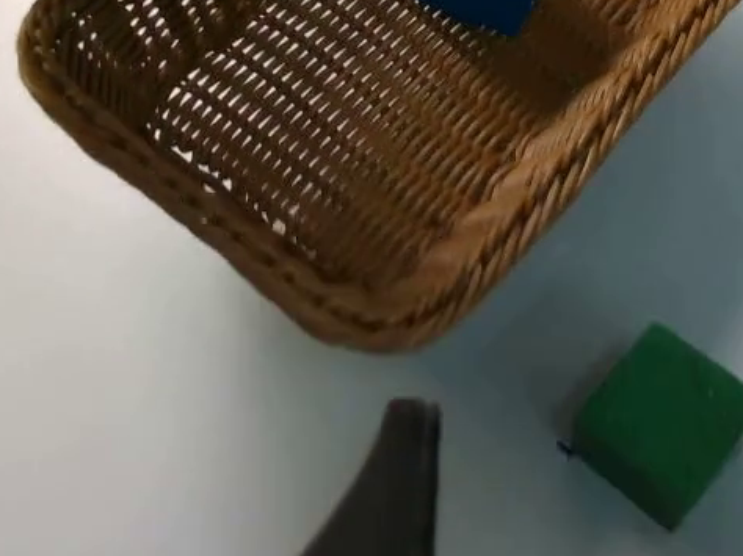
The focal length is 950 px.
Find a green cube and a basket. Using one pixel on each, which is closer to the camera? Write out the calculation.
Green cube: pixel (670, 414), depth ≈ 33.7 cm
Basket: pixel (370, 151), depth ≈ 41.4 cm
Comparison: 33.7 < 41.4
Answer: green cube
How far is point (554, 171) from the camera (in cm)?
32.1
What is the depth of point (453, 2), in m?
0.453
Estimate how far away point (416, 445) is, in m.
0.101
